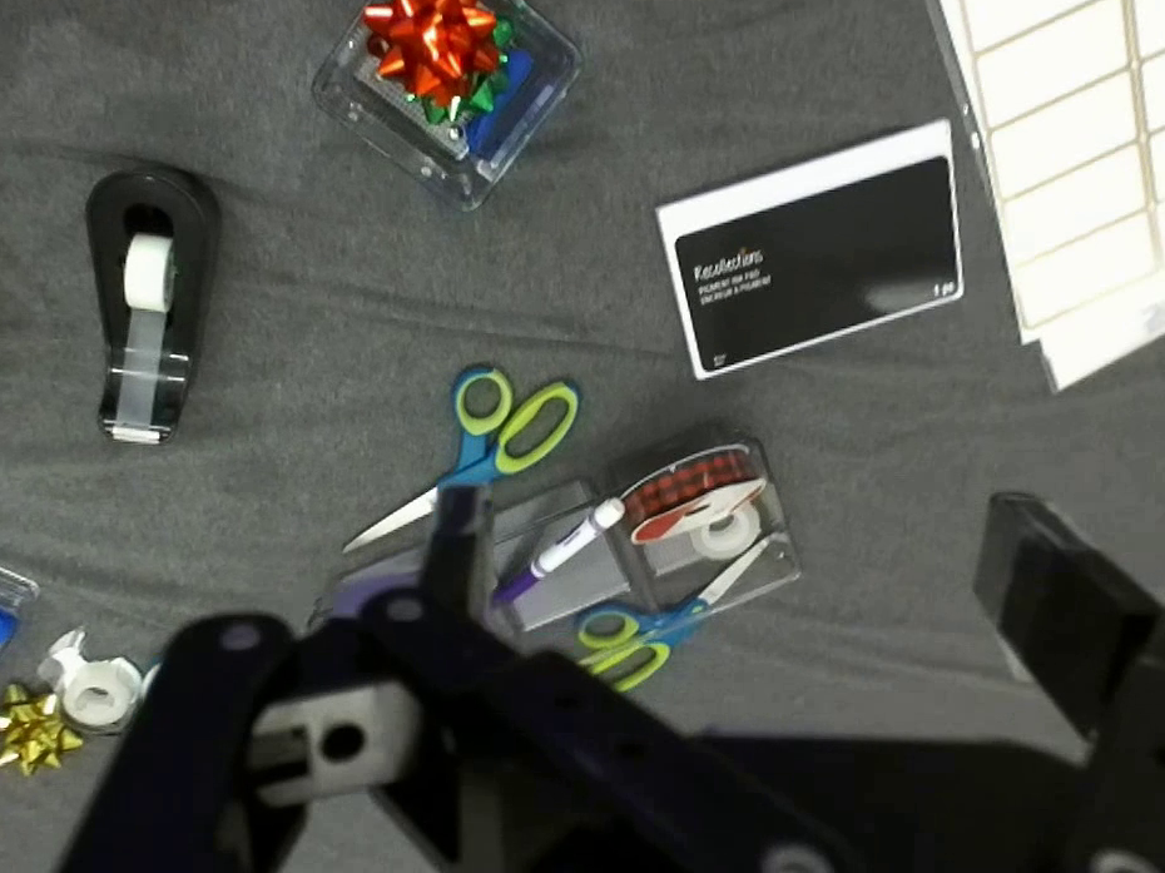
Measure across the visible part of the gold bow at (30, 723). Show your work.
Real size ≈ 6.3 cm
Edges: (21, 686), (42, 766)
Apparent size = √((42 − 21)² + (766 − 686)²) = 83 px
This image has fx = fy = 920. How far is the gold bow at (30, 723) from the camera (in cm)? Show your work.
Distance from the camera = focal length × real size ÷ apparent size = 920 × 6.3 ÷ 83 = 69.8 cm
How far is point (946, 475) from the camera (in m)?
0.723
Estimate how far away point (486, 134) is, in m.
0.519
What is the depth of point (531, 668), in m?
0.096
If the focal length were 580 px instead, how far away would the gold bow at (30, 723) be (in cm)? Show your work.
Distance from the camera = focal length × real size ÷ apparent size = 580 × 6.3 ÷ 83 = 44.0 cm
